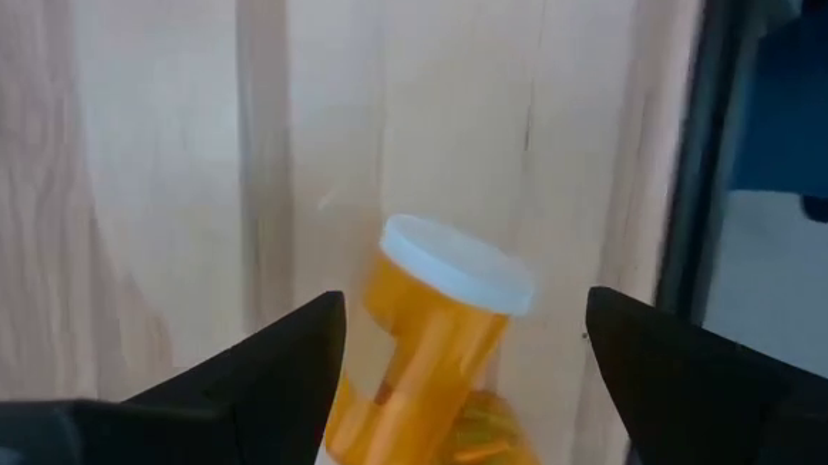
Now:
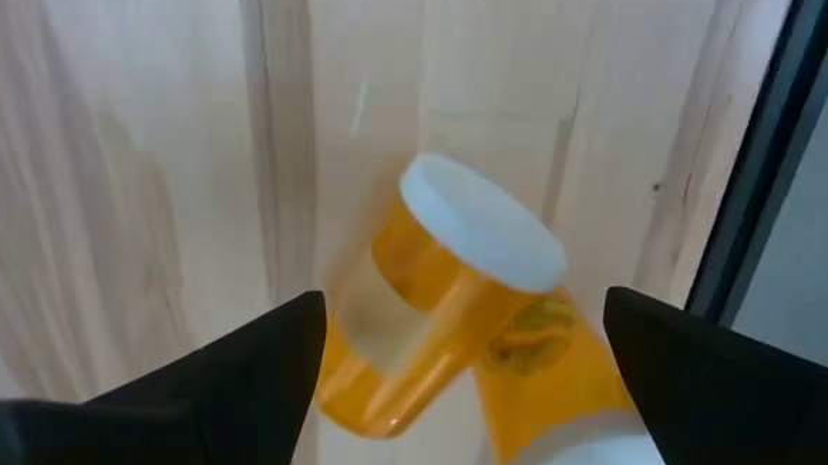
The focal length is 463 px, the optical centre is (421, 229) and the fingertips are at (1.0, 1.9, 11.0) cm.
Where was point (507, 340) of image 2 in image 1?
[455, 458]
